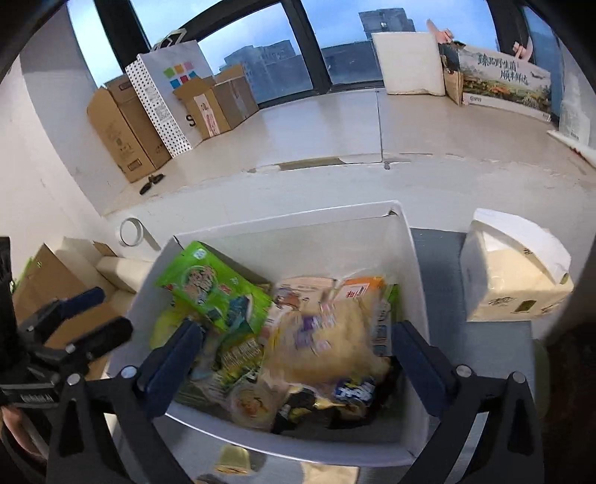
Find a white box and give the pixel.
column 407, row 239

Checking: how far is the spot at column 320, row 277 from my camera right now? No need to be exact. Tell me briefly.
Looks like 11 inches.

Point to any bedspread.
I don't see the bedspread anywhere in the frame.

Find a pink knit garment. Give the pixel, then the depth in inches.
This photo doesn't show any pink knit garment.

Who's closer to the camera, the spot at column 256, row 89 or the spot at column 209, row 274? Answer in a sentence.
The spot at column 209, row 274 is in front.

